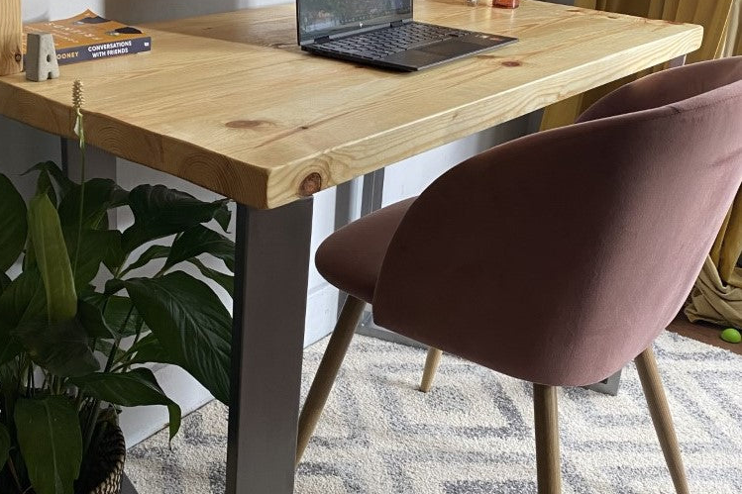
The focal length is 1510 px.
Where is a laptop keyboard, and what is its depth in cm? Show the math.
Position in the image: (393, 40)
Endpoints: (329, 45), (459, 31)
Size in the image = √((459 - 329)² + (45 - 31)²) = 131 px
Physical size ≈ 22.3 cm
Depth = focal length · physical size / size in the image = 1510 · 22.3 / 131 = 257.0 cm
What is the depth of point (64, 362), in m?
1.979
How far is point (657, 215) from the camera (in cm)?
219.2
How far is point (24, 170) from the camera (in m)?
2.488
